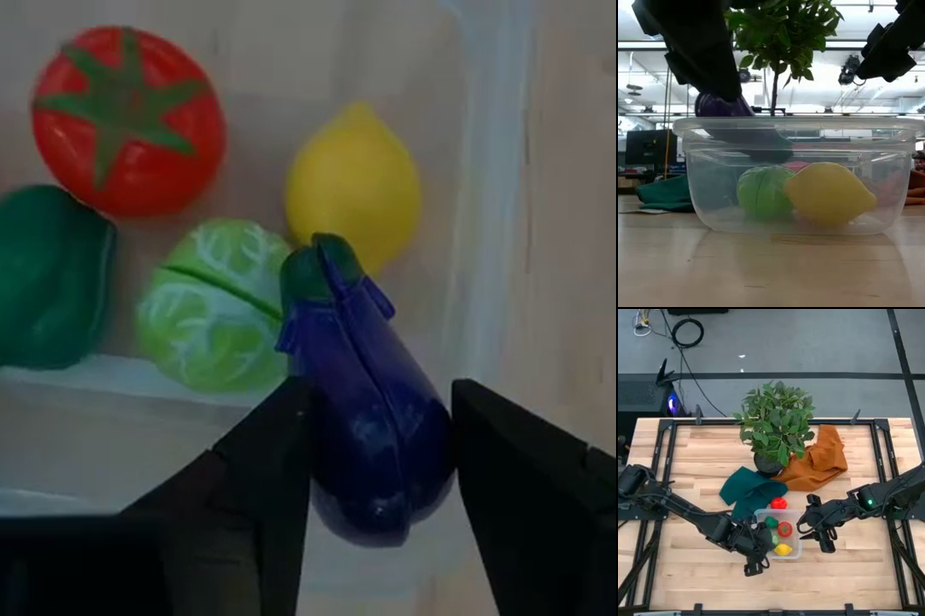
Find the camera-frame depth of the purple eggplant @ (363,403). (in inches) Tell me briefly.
Depth: 3.7 in.
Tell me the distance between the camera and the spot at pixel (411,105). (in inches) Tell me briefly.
8.2 in from the camera.
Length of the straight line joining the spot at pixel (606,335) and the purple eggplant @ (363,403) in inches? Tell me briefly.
5.8 in or so.
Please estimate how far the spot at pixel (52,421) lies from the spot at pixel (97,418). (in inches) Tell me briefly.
~0.6 in
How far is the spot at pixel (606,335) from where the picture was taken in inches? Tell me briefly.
7.9 in or so.
